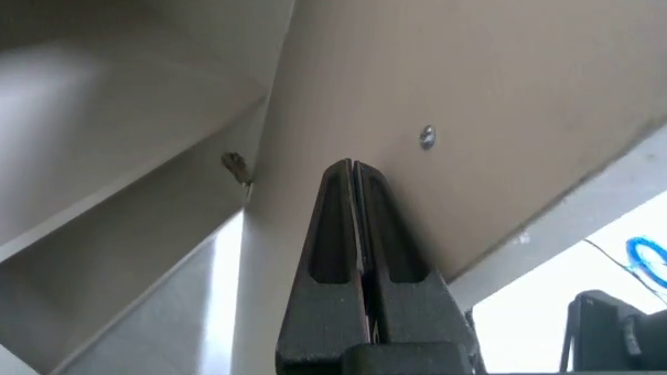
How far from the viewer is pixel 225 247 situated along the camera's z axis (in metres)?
0.781

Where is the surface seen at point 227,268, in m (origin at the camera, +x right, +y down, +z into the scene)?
(-0.230, 0.176, 0.770)

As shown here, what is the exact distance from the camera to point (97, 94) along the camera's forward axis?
401mm

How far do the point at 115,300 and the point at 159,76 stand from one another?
327 mm

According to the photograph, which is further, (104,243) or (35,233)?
(104,243)

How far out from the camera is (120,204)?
0.600 meters

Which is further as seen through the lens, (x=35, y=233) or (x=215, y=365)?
(x=215, y=365)

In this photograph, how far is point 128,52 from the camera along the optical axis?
18.23 inches

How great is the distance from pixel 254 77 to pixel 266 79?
0.021m

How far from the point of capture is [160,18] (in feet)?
1.740

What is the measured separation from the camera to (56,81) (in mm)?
392

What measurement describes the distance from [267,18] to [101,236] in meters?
0.419

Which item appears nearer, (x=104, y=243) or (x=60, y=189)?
(x=60, y=189)

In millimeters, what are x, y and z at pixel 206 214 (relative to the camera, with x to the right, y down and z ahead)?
(-232, 49, 650)

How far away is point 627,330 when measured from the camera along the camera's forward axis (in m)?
0.356

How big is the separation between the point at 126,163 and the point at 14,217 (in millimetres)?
100

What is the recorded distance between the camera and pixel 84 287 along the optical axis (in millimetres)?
504

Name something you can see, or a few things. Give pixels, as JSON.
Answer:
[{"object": "small metal screw", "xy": [427, 137]}]
